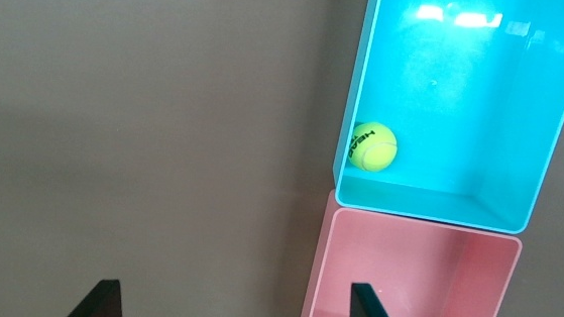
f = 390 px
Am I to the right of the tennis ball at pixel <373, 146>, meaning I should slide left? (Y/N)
N
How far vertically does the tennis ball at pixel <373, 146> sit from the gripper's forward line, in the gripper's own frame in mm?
23 millimetres up
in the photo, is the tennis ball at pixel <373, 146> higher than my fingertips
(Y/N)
Y
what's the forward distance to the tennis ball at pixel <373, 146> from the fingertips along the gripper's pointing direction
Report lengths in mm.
Approximately 340 millimetres
